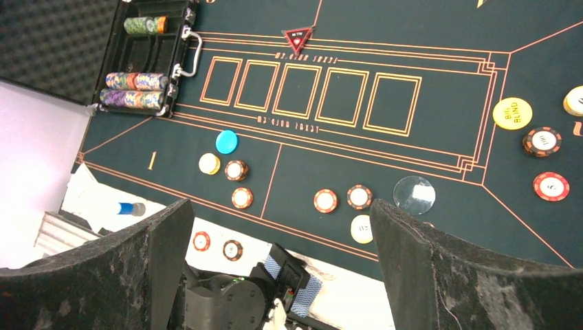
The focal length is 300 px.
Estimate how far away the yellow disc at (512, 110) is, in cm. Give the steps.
True size: about 5.0 cm
Opposite edges: (512, 97), (512, 129)
Size in pixels = 129 - 97 = 32 px
Depth = focal length * true size / size in pixels = 300 * 5.0 / 32 = 46.9 cm
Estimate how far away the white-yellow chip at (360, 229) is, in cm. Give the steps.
True size: about 4.6 cm
Opposite edges: (358, 215), (363, 243)
Size in pixels = sqrt((363 - 358)^2 + (243 - 215)^2) = 28 px
Depth = focal length * true size / size in pixels = 300 * 4.6 / 28 = 49.3 cm
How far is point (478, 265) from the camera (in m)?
0.065
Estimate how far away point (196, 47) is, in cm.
68.9
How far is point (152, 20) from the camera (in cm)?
70.1
